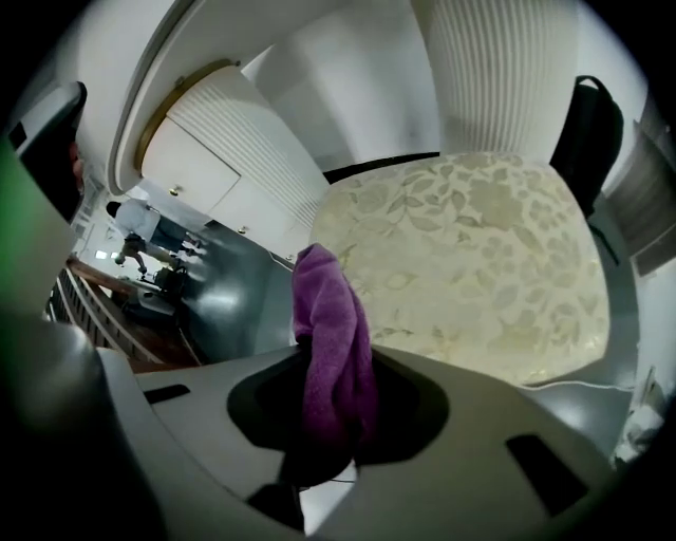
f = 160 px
Which one is more in the foreground, the purple cloth at column 332, row 339 or the cushioned seat at column 476, row 244?
a. the cushioned seat b. the purple cloth
b
Is the spot at pixel column 210, row 334 in excess of 530 millimeters from the lens?
a. No b. Yes
b
what depth is the spot at pixel column 220, row 312 at
a. 4619 millimeters b. 1127 millimeters c. 2282 millimeters d. 9349 millimeters
b
